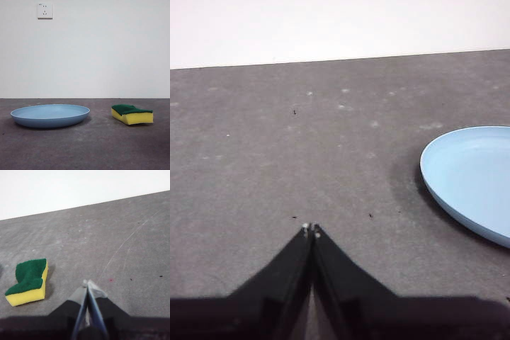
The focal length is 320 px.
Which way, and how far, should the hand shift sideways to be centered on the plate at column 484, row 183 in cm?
My estimate is 17.7cm to the right.
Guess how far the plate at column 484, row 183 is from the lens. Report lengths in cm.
33.0cm or so.
